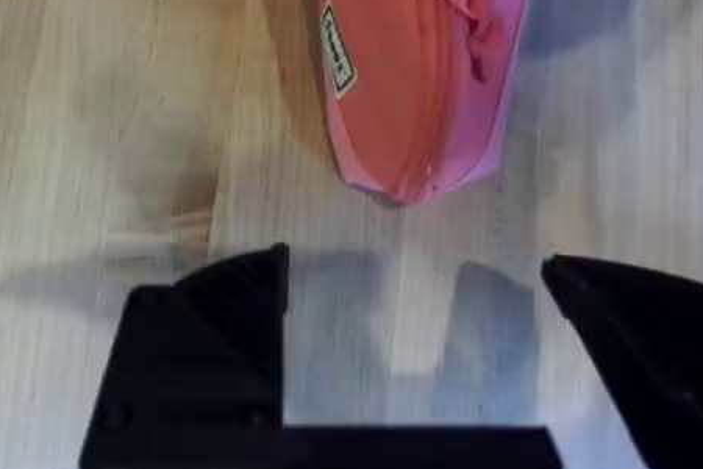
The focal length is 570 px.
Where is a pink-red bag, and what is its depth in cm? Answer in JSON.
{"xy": [422, 13], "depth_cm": 19.7}
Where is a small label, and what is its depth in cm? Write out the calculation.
Pixel: (342, 69)
Edges: (324, 8), (347, 89)
Apparent size = sqrt((347 - 324)**2 + (89 - 8)**2) = 84 px
Physical size ~ 3.9 cm
Depth = focal length * physical size / apparent size = 570 * 3.9 / 84 = 26.5 cm
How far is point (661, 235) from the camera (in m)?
0.292
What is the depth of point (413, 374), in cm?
26.6
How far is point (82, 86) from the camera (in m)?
0.266
